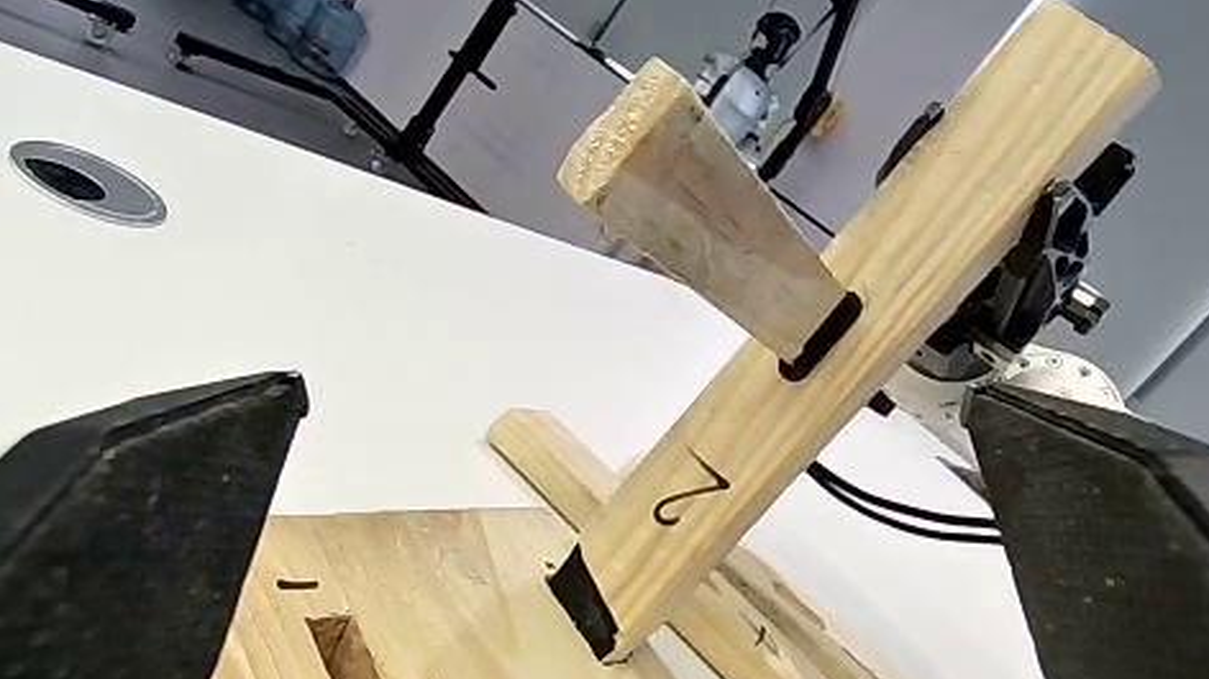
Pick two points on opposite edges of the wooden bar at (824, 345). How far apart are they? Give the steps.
Physical span: about 23.0 cm
Edge pixels: (574, 622), (1107, 34)
Span in the image = sqrt((1107 - 574)^2 + (622 - 34)^2) = 794 px
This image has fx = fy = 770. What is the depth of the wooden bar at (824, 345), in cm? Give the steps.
Depth = focal length * physical span / span in the image = 770 * 23.0 / 794 = 22.3 cm
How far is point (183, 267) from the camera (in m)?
0.332
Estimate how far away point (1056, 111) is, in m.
0.215
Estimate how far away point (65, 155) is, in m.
0.345
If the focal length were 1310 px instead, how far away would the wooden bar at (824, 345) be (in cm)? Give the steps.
Depth = focal length * physical span / span in the image = 1310 * 23.0 / 794 = 37.9 cm
